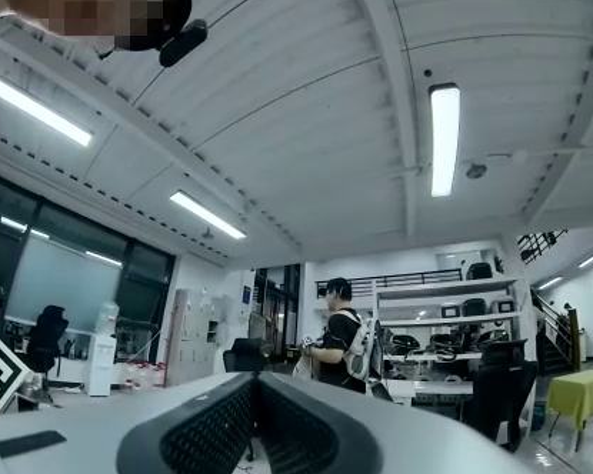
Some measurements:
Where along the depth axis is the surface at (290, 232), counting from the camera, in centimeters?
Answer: Roughly 365.0 cm
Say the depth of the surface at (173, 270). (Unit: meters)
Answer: Roughly 3.804 m
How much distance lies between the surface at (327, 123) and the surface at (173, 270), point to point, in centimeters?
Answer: Roughly 372.8 cm
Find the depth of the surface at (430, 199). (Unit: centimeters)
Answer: Roughly 268.1 cm
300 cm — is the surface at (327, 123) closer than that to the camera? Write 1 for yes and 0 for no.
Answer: 1
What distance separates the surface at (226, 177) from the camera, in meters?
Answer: Roughly 2.454 m
